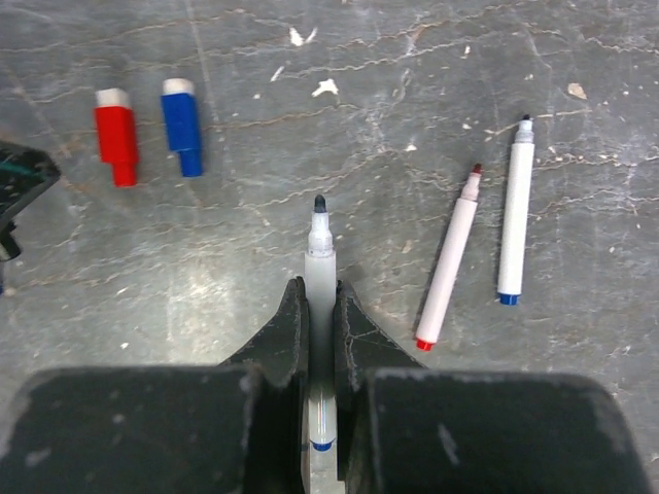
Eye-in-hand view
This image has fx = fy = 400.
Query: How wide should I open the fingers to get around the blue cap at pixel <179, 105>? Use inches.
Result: 0.6 in
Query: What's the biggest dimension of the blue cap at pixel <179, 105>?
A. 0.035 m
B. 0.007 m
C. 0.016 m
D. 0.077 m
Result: A.
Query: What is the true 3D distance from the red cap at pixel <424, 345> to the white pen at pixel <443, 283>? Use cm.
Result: 3.0 cm
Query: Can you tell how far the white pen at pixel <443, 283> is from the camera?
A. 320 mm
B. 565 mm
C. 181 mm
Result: C.
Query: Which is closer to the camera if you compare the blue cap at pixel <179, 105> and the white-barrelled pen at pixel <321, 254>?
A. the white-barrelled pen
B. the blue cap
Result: A.
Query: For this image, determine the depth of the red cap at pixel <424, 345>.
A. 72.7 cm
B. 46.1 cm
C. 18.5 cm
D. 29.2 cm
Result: C.
